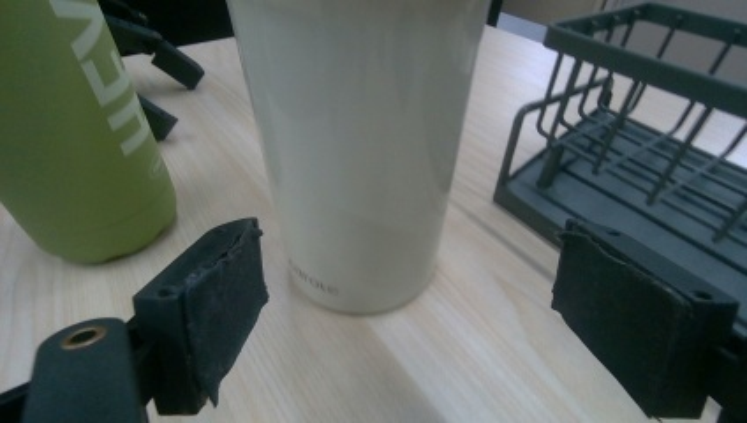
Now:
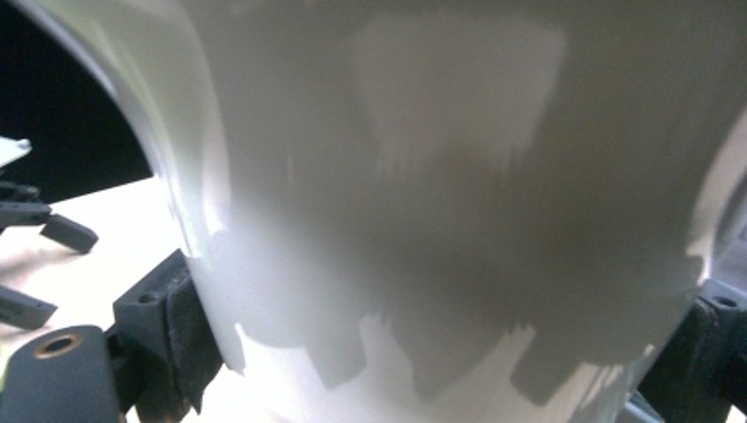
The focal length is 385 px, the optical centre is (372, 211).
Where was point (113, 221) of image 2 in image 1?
[217, 66]
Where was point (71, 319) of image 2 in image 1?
[190, 137]
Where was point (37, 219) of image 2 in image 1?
[149, 45]
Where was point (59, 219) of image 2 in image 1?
[167, 46]
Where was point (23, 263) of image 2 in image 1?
[142, 93]
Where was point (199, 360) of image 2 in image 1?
on the gripper
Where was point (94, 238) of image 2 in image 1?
[200, 72]
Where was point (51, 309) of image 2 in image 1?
[173, 121]
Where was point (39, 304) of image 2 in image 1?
[164, 113]
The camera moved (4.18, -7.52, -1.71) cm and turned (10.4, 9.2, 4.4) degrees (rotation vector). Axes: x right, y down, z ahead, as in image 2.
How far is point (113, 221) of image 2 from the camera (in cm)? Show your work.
Same point in image 1: (217, 66)
Lens distortion: small
With the camera's turn undone = (217, 66) rotated by (-10.4, -9.2, -4.4) degrees = (141, 148)
Disparity in y = 148 - 221 = -73 px
Pixels from centre = 148 - 211 = -63 px
Depth = (focal length * move down - pixels from centre * move ahead) / disparity = (385 * (-7.52) - (-63) * (-1.71)) / (-73) = (-2895.2 - 107.73) / (-73) = -3002.93 / (-73) = 41.1 cm
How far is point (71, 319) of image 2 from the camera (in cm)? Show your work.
Same point in image 1: (190, 137)
Lens distortion: small
With the camera's turn undone = (190, 137) rotated by (-10.4, -9.2, -4.4) degrees = (108, 222)
Disparity in y = 222 - 319 = -97 px
Pixels from centre = 222 - 211 = 11 px
Depth = (focal length * move down - pixels from centre * move ahead) / disparity = (385 * (-7.52) - 11 * (-1.71)) / (-97) = (-2895.2 - (-18.81)) / (-97) = -2876.39 / (-97) = 29.7 cm
